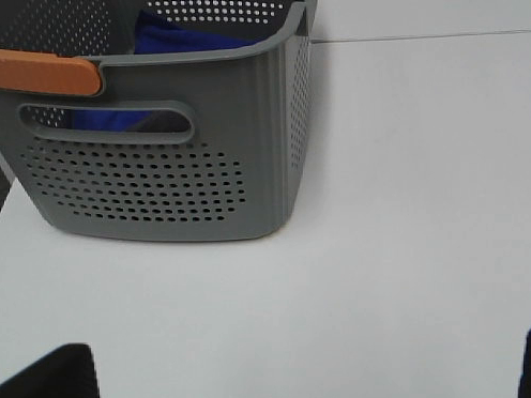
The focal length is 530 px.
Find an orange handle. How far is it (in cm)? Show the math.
Location: (28, 70)
Edges: (30, 92), (34, 53)
Span in the image = √((34 - 30)² + (92 - 53)²) = 39 px
True span ≈ 2.5 cm
Distance = focal length × true span / span in the image = 530 × 2.5 / 39 = 34.0 cm
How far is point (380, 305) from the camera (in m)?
0.43
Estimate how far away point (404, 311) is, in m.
0.43
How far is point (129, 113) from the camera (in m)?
0.41
